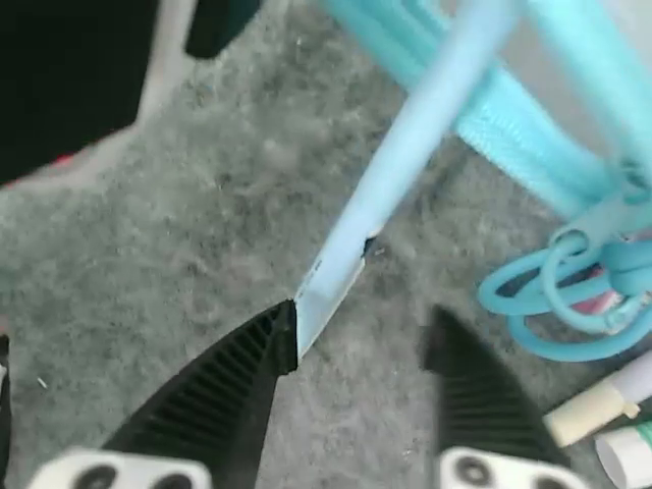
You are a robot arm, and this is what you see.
deeper object, the spot at (143, 413) vs the spot at (305, 143) = the spot at (305, 143)
camera depth of the spot at (636, 21) = 0.155 m
the spot at (481, 172) depth = 0.162 m
the spot at (413, 200) depth (from camera) = 0.164 m
depth reading for the spot at (532, 395) = 0.174 m
